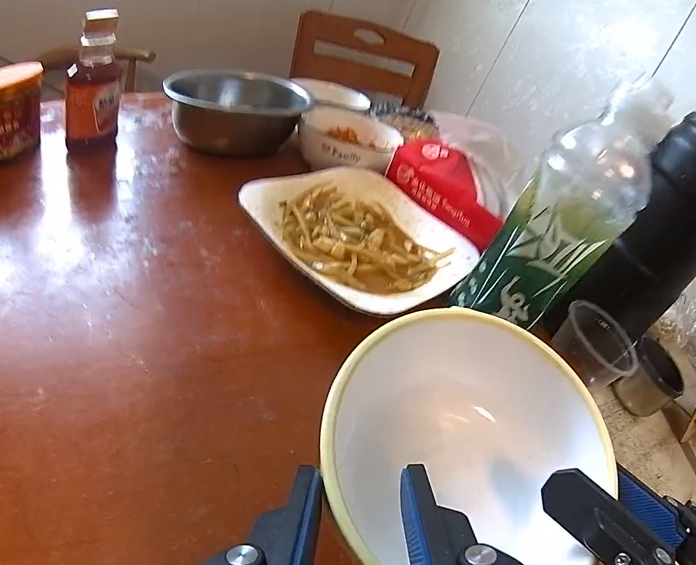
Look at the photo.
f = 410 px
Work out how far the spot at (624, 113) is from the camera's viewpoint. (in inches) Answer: approx. 6.9 inches
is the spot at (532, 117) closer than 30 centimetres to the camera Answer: no
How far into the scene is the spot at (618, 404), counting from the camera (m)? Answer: approx. 0.316 metres
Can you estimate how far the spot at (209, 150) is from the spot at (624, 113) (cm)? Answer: approx. 37.1 centimetres
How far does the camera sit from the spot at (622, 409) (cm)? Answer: approx. 31.2 centimetres
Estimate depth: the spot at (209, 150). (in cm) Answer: approx. 40.2 centimetres
